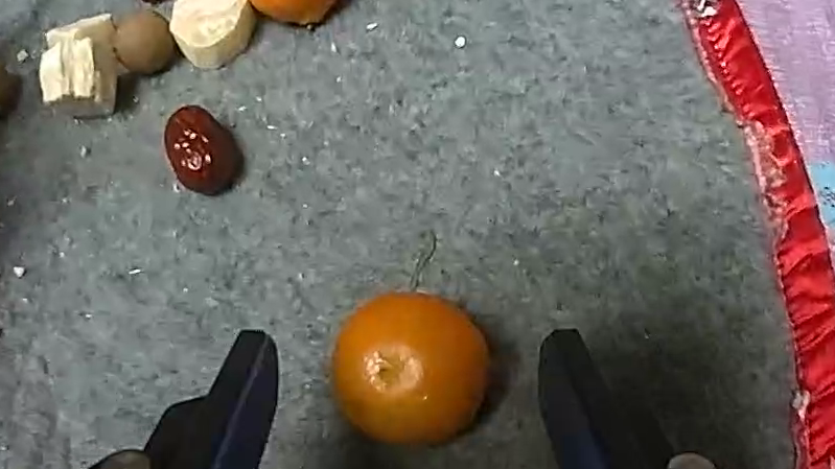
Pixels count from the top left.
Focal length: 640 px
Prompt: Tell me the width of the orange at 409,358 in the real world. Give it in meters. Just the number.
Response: 0.032

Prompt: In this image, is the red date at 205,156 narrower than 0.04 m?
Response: yes

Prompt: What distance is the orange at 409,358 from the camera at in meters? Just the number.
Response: 0.123

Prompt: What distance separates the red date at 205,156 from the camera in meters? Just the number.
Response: 0.176

